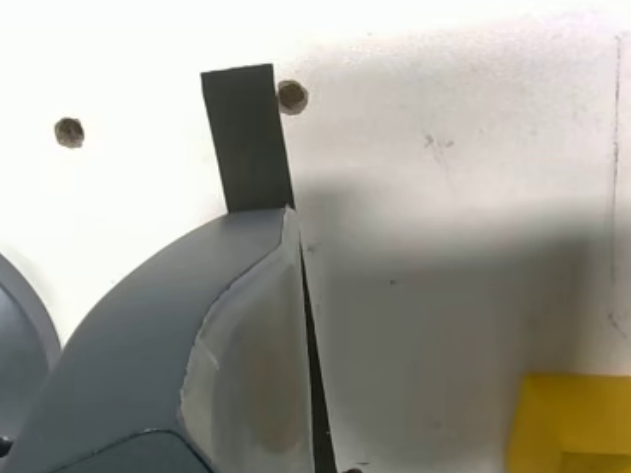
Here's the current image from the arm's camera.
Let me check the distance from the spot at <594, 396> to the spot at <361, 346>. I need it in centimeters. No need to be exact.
7
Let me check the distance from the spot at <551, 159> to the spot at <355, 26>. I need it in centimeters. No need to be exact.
7
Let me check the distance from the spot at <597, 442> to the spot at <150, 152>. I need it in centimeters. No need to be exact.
15
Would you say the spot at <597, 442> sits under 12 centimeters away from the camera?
nope
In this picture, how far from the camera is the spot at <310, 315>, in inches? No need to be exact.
8
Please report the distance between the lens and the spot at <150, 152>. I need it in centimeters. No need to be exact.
19
